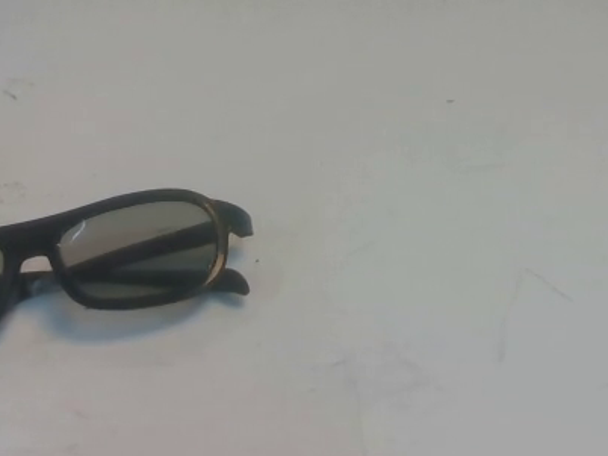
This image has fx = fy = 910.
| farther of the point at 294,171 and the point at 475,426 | the point at 294,171 |
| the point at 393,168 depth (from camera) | 430 millimetres |
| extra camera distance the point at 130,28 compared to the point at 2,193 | 118 millimetres |
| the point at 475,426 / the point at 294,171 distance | 168 millimetres |
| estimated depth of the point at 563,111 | 450 millimetres |
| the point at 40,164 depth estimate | 456 millimetres |
